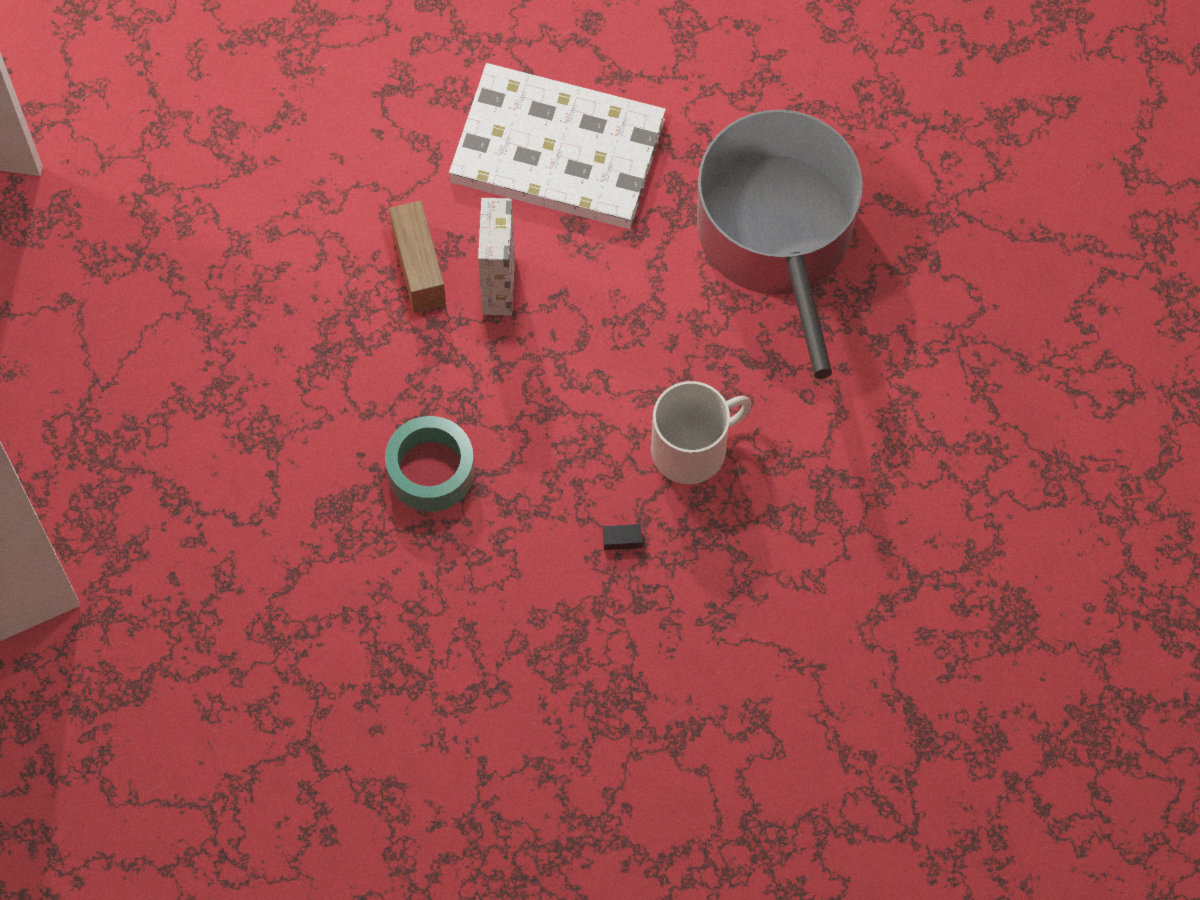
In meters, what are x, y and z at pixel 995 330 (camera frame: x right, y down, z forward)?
(0.489, -0.148, 3.634)

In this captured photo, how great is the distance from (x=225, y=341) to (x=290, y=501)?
0.228 metres

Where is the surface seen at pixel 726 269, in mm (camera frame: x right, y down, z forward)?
(156, -223, 3634)

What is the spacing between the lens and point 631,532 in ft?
11.524

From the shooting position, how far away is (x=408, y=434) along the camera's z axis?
11.570ft

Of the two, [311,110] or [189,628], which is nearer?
[189,628]

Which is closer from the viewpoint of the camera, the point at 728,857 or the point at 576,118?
the point at 728,857

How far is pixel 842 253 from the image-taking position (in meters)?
3.641

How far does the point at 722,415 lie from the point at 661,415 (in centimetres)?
7.6

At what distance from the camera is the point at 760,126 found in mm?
3643

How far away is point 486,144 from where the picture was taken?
369.3cm

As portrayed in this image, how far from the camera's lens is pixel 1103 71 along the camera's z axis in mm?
3769

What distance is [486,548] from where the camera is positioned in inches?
138.77

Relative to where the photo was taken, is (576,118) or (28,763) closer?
(28,763)

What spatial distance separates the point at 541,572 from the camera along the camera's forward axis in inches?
138.35

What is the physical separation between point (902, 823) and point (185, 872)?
0.828 m

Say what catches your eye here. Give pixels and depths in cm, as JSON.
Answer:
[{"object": "box", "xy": [496, 256], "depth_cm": 348.8}, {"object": "block", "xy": [417, 256], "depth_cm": 359.7}]

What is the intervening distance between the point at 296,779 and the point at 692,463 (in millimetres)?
595
